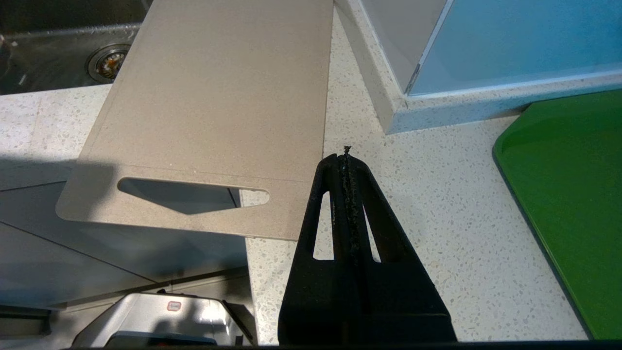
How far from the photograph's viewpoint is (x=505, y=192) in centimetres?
34.3

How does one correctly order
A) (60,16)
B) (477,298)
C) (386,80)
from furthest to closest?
(60,16) > (386,80) > (477,298)

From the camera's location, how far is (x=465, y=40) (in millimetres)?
291

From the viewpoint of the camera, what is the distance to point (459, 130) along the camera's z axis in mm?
381

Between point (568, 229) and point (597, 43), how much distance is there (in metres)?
0.208

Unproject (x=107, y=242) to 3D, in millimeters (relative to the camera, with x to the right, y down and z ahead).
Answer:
(-380, 121, 585)

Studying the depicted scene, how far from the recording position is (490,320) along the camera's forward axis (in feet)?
0.907

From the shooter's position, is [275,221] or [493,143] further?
[493,143]

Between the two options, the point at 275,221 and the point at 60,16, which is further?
the point at 60,16

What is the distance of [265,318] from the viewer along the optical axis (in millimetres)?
267

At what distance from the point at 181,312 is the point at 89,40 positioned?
25.69 inches

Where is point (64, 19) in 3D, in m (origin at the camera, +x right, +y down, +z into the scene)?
(-0.512, -0.331, 0.650)

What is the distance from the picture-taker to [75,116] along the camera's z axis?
1.124 feet

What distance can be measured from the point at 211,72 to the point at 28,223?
1.134ft

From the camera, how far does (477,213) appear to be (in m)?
0.328

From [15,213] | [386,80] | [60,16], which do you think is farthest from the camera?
[60,16]

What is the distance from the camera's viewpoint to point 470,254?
0.305 m

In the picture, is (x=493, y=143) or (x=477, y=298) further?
(x=493, y=143)

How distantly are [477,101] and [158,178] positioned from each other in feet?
1.183

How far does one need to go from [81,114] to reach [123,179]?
0.101 m

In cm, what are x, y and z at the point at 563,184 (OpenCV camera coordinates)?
(30.7, 0.8, 37.7)

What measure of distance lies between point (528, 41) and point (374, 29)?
16.0 centimetres

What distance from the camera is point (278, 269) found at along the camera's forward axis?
0.282m
